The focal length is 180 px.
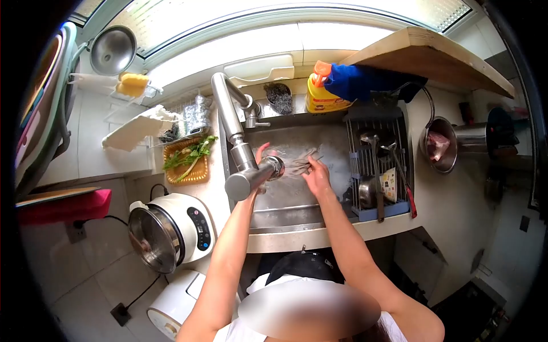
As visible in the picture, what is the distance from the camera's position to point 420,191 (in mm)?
522

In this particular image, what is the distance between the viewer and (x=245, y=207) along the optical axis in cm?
44.4

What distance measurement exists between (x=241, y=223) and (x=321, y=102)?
1.188 ft

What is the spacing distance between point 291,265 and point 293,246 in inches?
3.07

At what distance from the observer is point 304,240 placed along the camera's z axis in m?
0.56

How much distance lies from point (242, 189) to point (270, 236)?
454 mm

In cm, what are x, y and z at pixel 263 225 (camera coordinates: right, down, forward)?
(-9.1, 20.1, 76.1)

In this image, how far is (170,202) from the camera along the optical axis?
1.707ft

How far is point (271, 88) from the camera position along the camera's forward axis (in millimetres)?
460

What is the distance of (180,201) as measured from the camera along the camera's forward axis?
1.760 ft

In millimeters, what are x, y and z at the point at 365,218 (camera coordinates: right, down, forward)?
(283, 131, 551)

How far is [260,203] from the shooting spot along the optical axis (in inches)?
30.97

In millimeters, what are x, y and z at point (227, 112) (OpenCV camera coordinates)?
(-77, -93, 220)

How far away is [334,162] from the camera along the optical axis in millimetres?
737

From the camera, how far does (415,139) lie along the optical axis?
1.640 feet
